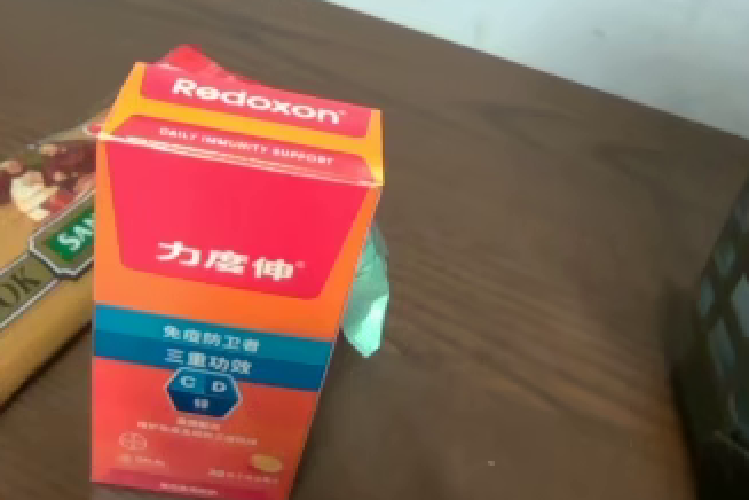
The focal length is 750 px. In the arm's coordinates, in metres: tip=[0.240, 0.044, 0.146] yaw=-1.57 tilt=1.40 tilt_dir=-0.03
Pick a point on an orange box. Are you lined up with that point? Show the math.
Orange box: at (232, 283)
Where the gripper would land if lowered vertically: below the picture
Gap right in the picture ≈ -0.017 m
Gap up in the picture ≈ 0.088 m
Picture right, in the arm's axes = (cos(yaw), sin(yaw)) = (cos(-1.57), sin(-1.57)) = (0.001, -1.000)
Picture up, in the arm's axes = (-sin(yaw), cos(yaw)) = (1.000, 0.001)
Move = gap right × picture right + gap up × picture up = -0.017 × (0.001, -1.000) + 0.088 × (1.000, 0.001) = (0.088, 0.017) m
New position = tip + move = (0.240, 0.044) + (0.088, 0.017) = (0.328, 0.061) m
Distance to move = √(0.088² + 0.017²) = 0.090 m
Lined up (within 0.02 m)? 0.090 ≥ 0.02, so no
